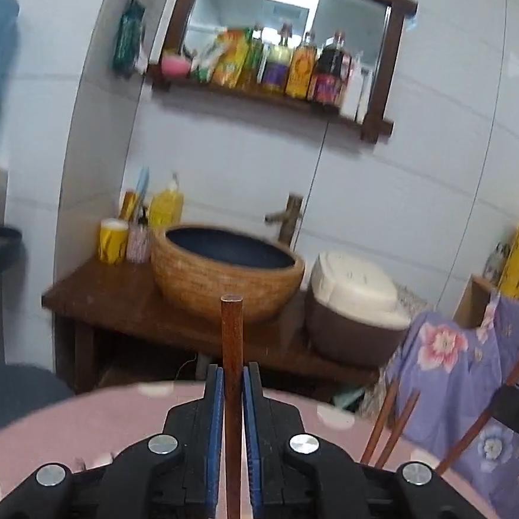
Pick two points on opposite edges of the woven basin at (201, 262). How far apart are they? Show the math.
True span ≈ 33.6 cm
Edge pixels: (151, 258), (294, 291)
Span in the image = √((294 - 151)² + (291 - 258)²) = 147 px
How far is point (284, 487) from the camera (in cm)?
7.1
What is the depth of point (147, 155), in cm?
108.3
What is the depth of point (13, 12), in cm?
51.3
